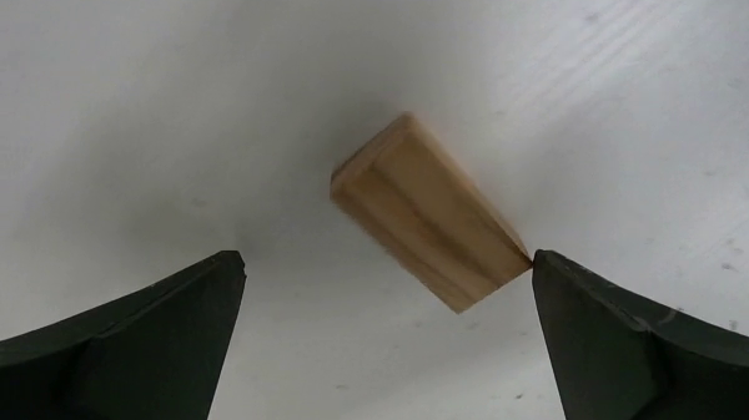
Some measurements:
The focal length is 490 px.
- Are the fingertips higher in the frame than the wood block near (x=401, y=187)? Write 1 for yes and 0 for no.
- 0
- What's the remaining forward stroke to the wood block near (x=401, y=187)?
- 0.2 inches
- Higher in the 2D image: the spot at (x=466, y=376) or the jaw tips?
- the jaw tips
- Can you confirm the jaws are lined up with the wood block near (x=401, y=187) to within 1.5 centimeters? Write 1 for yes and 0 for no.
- 0
